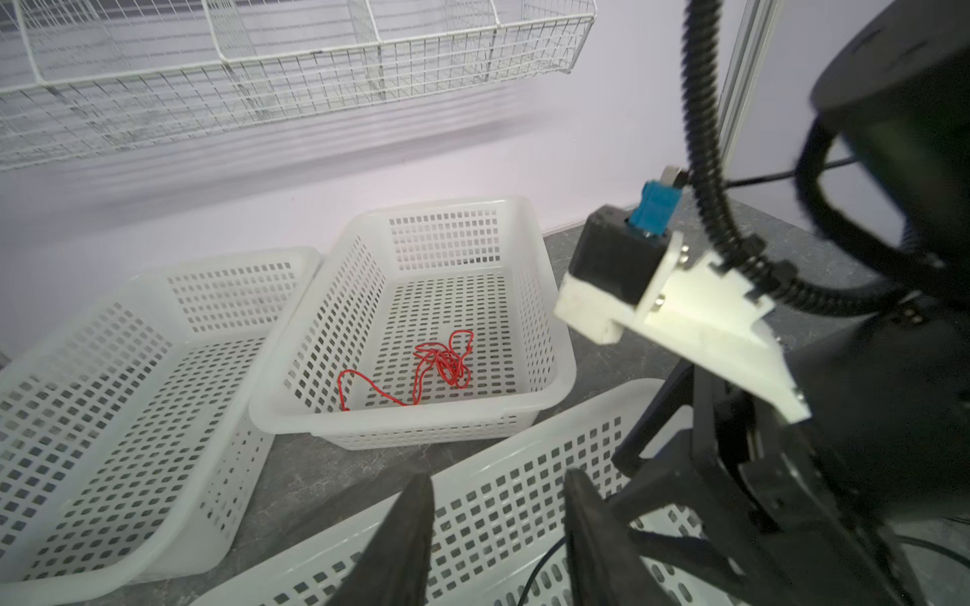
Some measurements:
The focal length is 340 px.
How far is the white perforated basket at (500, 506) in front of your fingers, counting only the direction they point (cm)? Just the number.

8.7

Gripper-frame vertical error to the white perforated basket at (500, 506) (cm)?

down: 13.5

